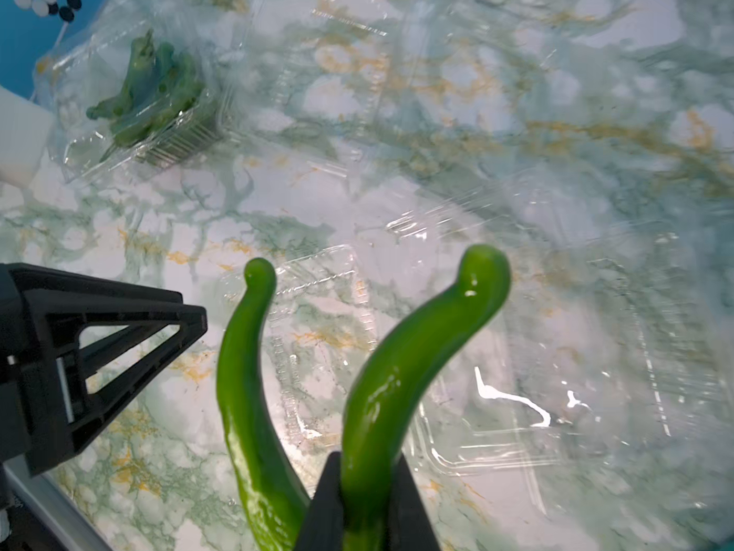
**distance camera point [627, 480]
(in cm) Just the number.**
27.5

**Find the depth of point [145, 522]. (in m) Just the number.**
0.324

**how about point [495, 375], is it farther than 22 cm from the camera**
Yes.

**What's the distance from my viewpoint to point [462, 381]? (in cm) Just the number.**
29.7

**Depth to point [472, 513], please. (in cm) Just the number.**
28.3

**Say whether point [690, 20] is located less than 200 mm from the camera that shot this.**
No.

